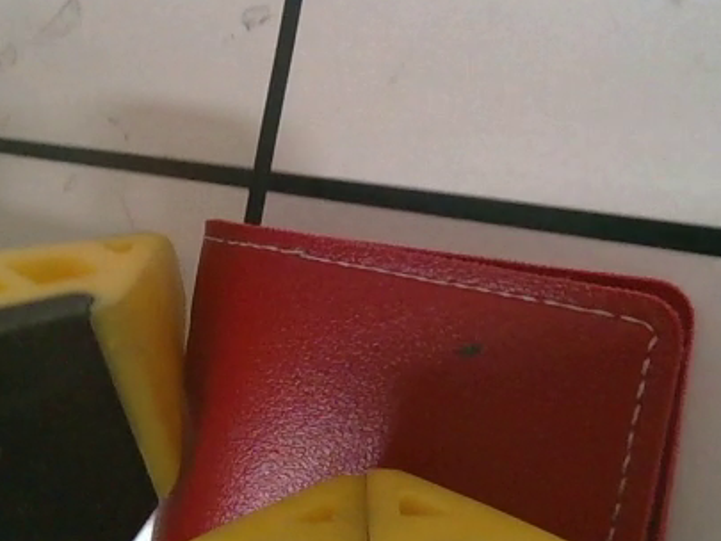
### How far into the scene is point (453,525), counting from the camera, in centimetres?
7 cm

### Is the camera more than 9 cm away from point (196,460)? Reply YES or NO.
YES

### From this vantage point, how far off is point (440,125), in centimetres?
11 cm

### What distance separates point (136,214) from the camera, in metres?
0.14 m

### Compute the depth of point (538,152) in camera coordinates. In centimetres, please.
10 cm

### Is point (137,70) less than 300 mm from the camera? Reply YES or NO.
YES

